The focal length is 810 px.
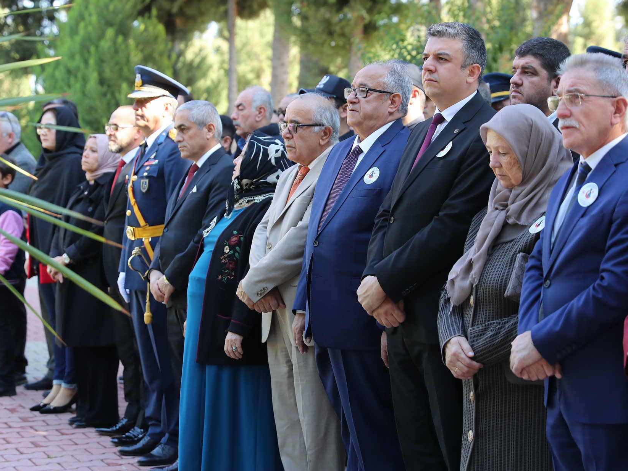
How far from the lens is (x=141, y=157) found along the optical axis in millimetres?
6030

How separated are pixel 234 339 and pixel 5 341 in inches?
142

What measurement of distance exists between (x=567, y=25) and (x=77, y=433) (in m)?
8.10

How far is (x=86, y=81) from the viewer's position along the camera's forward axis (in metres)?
14.9

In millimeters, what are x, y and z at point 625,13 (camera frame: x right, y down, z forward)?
(5556, -3947, 14416)

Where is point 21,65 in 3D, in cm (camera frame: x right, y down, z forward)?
(-80, -46, 222)

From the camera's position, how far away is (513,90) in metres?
4.02

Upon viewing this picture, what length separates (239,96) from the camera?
6841mm

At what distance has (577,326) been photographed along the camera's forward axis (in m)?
2.60

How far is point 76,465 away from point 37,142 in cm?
1084

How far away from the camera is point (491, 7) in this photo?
8.78 meters

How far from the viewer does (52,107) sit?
7.24 meters

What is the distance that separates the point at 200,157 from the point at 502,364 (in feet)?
9.61

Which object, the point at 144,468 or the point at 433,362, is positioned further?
the point at 144,468

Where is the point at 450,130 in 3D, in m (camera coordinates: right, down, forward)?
(0.61, -0.47, 3.61)

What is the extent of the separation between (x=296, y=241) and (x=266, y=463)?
1355 millimetres

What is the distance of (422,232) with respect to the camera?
11.3 ft

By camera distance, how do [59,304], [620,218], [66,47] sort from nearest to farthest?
[620,218]
[59,304]
[66,47]

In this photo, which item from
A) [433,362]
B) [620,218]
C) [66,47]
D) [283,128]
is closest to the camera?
[620,218]

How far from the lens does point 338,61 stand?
17.1m

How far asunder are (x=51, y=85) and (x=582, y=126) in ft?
46.0

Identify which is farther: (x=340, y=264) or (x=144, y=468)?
(x=144, y=468)
